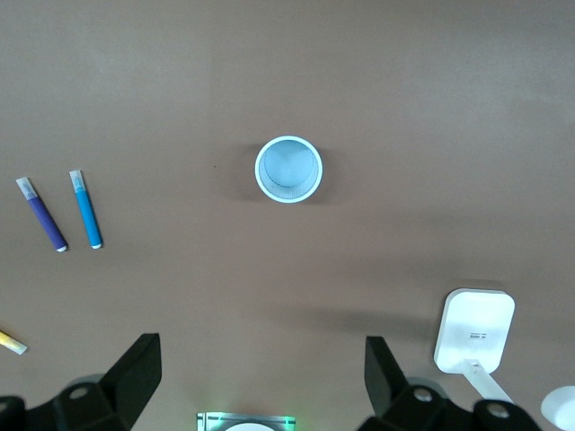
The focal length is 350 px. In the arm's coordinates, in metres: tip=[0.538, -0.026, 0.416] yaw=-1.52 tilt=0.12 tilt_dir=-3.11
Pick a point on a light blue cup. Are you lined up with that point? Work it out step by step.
Light blue cup: pixel (288, 162)
Going straight down, the gripper lands at: (280, 194)
Error right in the picture ≈ 0.014 m
Error up in the picture ≈ 0.053 m
Picture right, in the arm's axes = (cos(yaw), sin(yaw)) = (cos(-1.52), sin(-1.52)) = (0.051, -0.999)
Picture up, in the arm's axes = (-sin(yaw), cos(yaw)) = (0.999, 0.051)
Move = error right × picture right + error up × picture up = 0.014 × (0.051, -0.999) + 0.053 × (0.999, 0.051) = (0.054, -0.011) m
New position = tip + move = (0.538, -0.026) + (0.054, -0.011) = (0.592, -0.037) m
Length of the move = √(0.054² + (-0.011)²) = 0.055 m
Lined up (within 0.02 m)? 0.055 ≥ 0.02, so no
